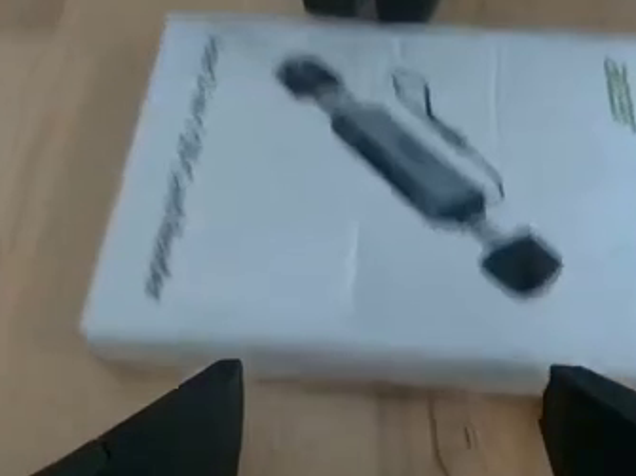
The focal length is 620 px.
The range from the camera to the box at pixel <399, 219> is 121 millimeters.
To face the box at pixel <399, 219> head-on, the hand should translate 1 millimeter to the right and 24 millimeters up.
